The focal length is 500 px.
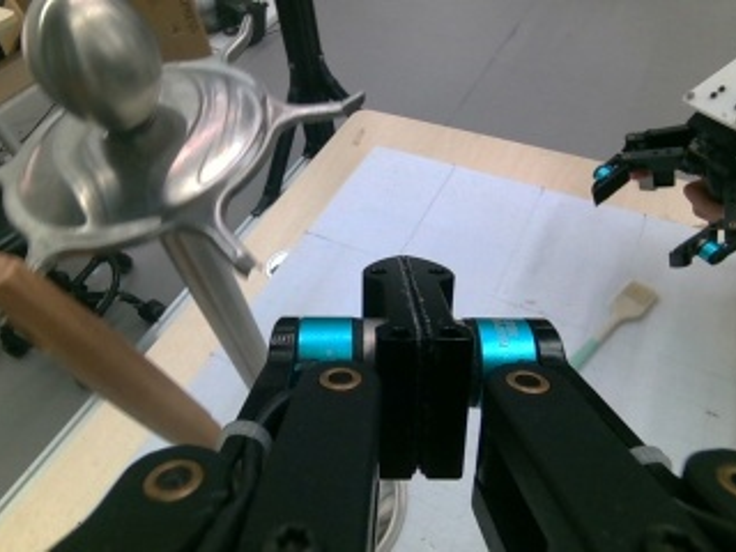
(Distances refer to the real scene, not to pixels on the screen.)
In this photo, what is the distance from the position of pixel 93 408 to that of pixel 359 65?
63.15 inches

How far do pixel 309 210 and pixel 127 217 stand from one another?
568mm

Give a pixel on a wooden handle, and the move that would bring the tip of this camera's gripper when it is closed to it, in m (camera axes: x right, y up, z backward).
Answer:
(83, 346), offset (-0.089, -0.013, -0.028)

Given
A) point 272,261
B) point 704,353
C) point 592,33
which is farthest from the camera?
point 592,33

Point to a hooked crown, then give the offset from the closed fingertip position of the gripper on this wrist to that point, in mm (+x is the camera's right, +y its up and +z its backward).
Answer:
(129,127), offset (-74, 49, -25)

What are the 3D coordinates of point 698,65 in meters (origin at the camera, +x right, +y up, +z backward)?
(1.202, 0.768, -1.838)

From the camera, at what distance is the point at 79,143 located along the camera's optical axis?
5.79 inches

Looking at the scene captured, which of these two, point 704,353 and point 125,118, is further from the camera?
point 704,353

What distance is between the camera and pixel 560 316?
54.5cm

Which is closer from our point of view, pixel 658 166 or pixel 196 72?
pixel 196 72

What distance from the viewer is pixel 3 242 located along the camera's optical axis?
1.00 meters

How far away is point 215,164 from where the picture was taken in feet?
0.44

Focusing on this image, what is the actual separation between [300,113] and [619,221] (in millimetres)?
563

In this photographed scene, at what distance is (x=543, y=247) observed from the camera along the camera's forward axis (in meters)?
0.61

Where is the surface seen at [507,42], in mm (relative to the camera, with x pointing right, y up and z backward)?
(569, 958, -2054)

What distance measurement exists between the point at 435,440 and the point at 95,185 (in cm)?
11.5

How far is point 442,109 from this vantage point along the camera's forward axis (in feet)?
6.03

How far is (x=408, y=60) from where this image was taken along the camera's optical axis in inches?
80.71

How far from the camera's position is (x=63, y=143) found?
0.15 m
